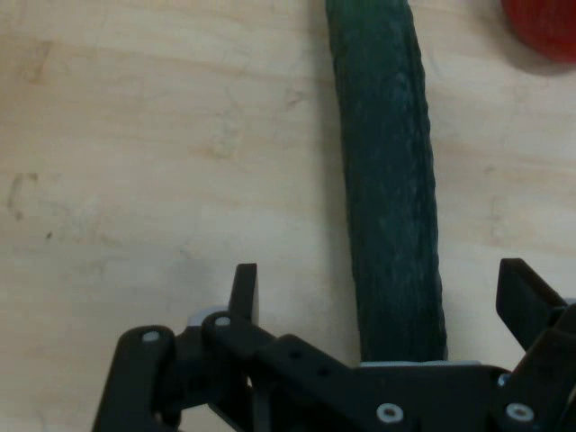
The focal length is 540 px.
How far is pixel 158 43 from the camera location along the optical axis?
27.3 cm

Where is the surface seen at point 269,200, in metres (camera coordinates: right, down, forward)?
(-0.009, -0.007, 0.250)

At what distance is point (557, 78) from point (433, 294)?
0.145m

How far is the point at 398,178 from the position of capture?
21.3 centimetres

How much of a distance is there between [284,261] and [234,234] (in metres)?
0.026

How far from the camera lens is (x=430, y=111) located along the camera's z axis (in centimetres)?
26.8

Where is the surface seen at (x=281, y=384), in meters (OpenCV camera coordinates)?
(-0.001, 0.035, 0.111)

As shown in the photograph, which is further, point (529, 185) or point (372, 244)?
point (529, 185)

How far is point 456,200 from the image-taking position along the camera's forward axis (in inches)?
9.99

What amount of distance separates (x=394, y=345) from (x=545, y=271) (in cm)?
9.2

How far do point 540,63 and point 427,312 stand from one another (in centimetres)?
15.6

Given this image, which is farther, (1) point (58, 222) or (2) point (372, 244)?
(1) point (58, 222)

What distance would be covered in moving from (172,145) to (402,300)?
0.129m

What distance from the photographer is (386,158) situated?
0.215 metres

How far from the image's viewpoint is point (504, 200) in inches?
10.02

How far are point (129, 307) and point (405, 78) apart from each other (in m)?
0.150

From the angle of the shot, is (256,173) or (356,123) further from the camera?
(256,173)

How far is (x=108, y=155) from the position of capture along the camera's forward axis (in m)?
0.254

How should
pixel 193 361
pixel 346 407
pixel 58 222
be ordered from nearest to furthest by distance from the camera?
1. pixel 346 407
2. pixel 193 361
3. pixel 58 222

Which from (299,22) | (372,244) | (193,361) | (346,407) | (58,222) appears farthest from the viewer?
(299,22)

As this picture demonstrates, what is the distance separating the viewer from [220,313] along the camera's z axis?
140 mm

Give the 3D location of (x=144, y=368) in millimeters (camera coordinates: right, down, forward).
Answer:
(-30, 32, 115)

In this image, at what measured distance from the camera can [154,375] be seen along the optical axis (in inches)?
4.44
